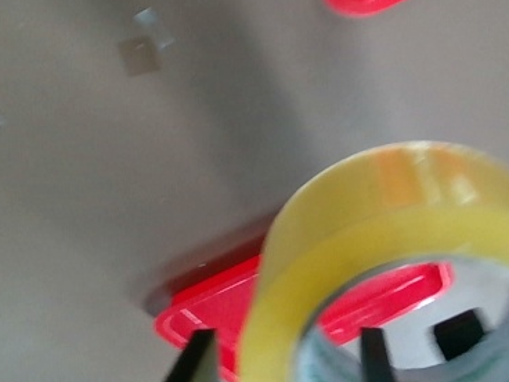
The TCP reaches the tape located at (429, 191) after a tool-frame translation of 41 mm to the right, 52 mm up and 5 mm back.
